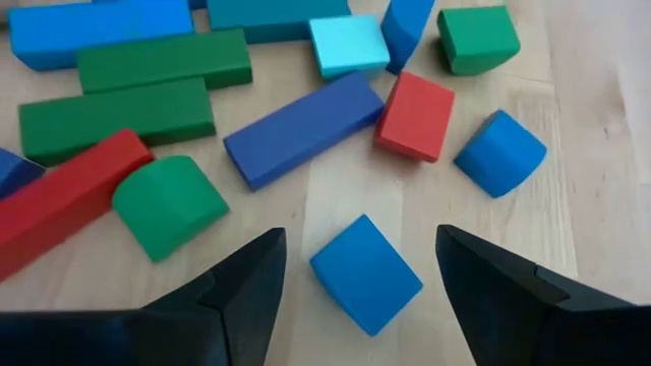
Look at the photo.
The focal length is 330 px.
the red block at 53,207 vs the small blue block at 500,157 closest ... red block
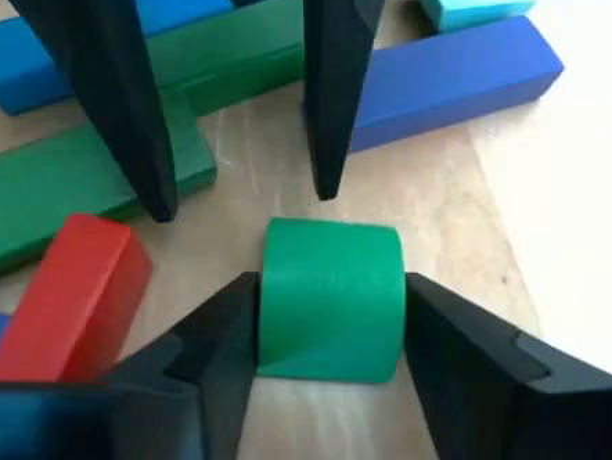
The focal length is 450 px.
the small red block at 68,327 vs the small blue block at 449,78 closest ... small red block
